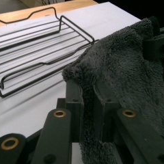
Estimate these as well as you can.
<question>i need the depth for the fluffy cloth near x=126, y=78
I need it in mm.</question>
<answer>149 millimetres</answer>
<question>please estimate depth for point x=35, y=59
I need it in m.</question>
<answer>0.284 metres</answer>
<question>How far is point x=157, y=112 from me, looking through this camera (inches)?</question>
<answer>6.4 inches</answer>
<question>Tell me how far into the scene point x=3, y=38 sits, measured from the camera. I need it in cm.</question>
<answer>30.7 centimetres</answer>
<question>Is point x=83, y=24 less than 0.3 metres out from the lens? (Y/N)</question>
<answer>N</answer>
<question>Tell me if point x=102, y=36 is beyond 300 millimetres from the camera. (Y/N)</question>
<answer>Y</answer>
